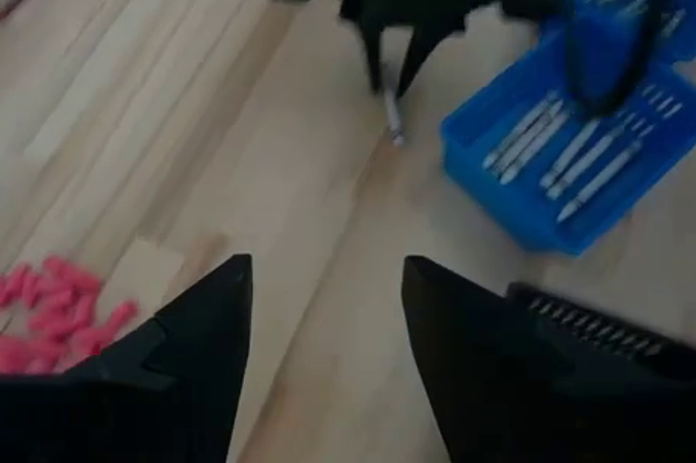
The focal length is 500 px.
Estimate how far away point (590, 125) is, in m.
0.368
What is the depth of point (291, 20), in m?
0.425
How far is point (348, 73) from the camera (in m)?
0.403
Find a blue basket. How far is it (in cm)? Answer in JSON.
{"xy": [482, 122], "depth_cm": 35.7}
